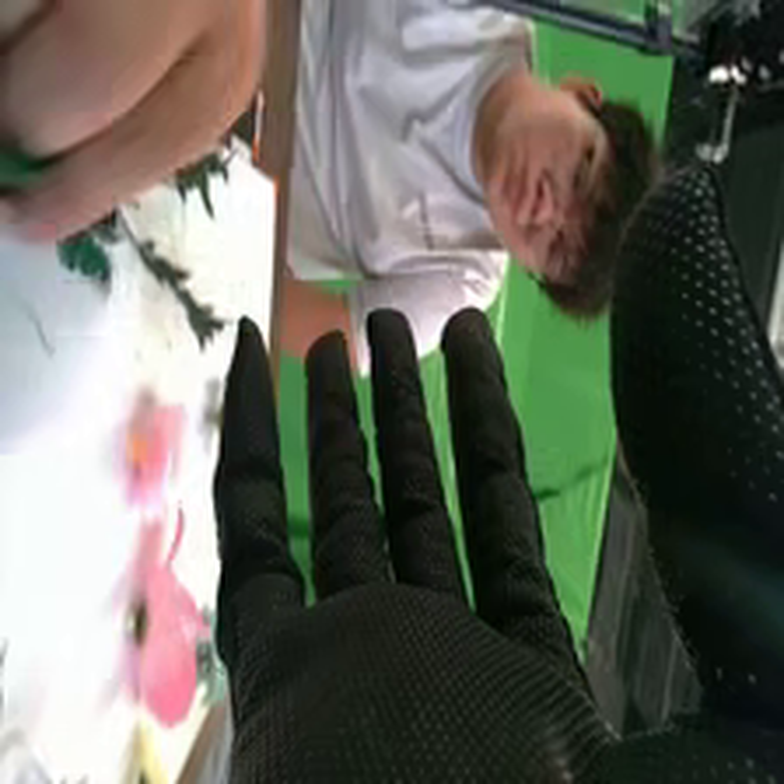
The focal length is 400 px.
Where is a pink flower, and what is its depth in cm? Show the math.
Location: (166, 628)
Opposite edges: (134, 619), (204, 625)
Size in pixels = sqrt((204 - 134)^2 + (625 - 619)^2) = 70 px
Actual size: about 4.5 cm
Distance from the camera = focal length * actual size / size in pixels = 400 * 4.5 / 70 = 25.7 cm
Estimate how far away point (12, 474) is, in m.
0.159
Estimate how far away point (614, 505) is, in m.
2.975
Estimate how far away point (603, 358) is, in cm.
155.1
